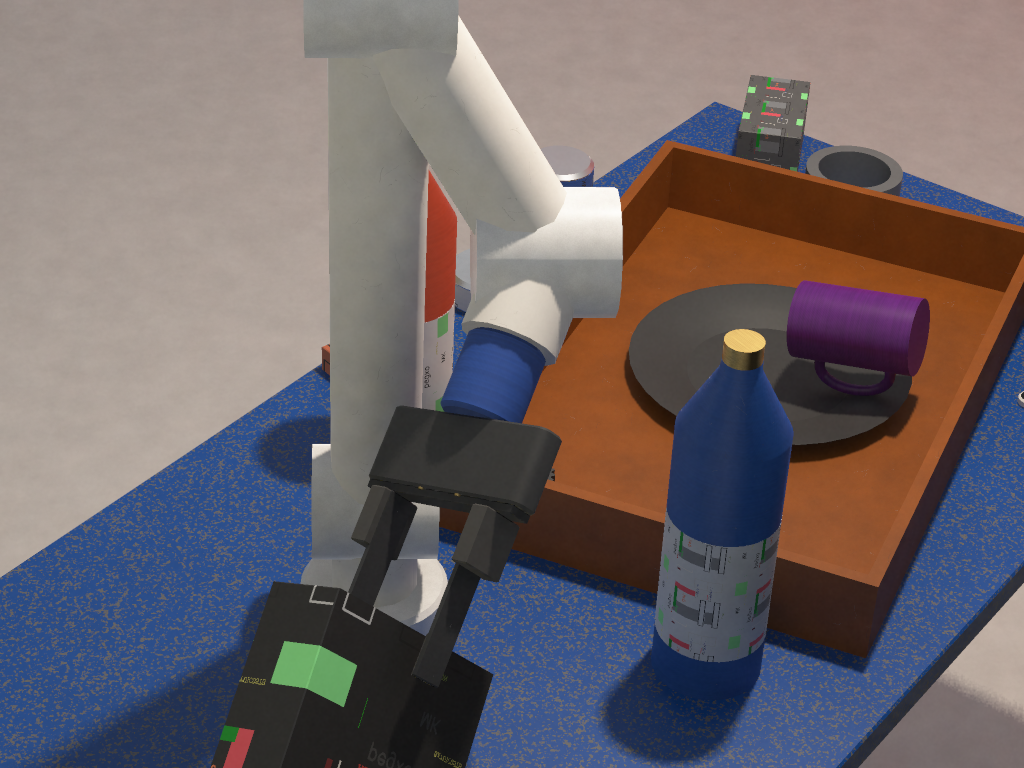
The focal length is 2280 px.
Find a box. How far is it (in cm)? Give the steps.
Location: (773, 121)
Edge pixels: (742, 116), (804, 127)
Span in the image = √((804 - 742)² + (127 - 116)²) = 63 px
Physical span ≈ 6.6 cm
Distance from the camera = focal length × physical span / span in the image = 2280 × 6.6 / 63 = 238.9 cm
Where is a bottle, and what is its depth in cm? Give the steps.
Location: (722, 528)
Edge pixels: (666, 507), (781, 521)
Span in the image = √((781 - 666)² + (521 - 507)²) = 116 px
Physical span ≈ 8.7 cm
Distance from the camera = focal length × physical span / span in the image = 2280 × 8.7 / 116 = 171.0 cm
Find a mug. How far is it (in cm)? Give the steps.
Location: (858, 332)
Edge pixels: (787, 331), (924, 352)
Span in the image = √((924 - 787)² + (352 - 331)²) = 139 px
Physical span ≈ 12.5 cm
Distance from the camera = focal length × physical span / span in the image = 2280 × 12.5 / 139 = 205.0 cm
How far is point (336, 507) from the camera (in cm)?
174.5
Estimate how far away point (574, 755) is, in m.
1.732
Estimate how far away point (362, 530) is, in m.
1.532
